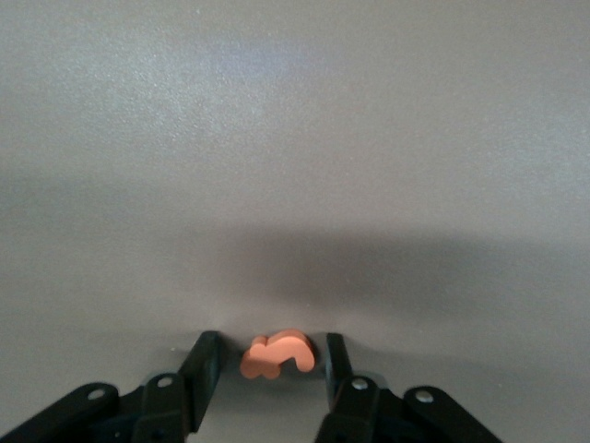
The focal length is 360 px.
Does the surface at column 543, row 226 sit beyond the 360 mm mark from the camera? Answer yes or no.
No
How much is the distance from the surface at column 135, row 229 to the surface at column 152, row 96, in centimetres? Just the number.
5.5
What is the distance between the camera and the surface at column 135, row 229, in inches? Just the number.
5.9
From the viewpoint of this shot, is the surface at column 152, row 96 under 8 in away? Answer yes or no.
Yes
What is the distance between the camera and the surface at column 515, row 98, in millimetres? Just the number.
142
